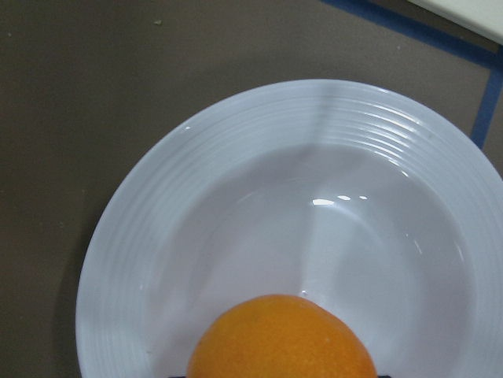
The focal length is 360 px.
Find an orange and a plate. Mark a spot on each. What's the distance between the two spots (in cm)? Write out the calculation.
Orange: at (271, 336), depth ≈ 12.5 cm
Plate: at (334, 193), depth ≈ 19.1 cm
Offset across the image ≈ 6.1 cm
Depth offset = 19.1 − 12.5 = 6.6 cm
Total distance = √(offset across the image² + depth offset²) = √(6.1² + 6.6²) = 9.0 cm
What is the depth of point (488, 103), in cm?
21.0
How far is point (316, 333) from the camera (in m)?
0.127
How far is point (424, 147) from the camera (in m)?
0.173
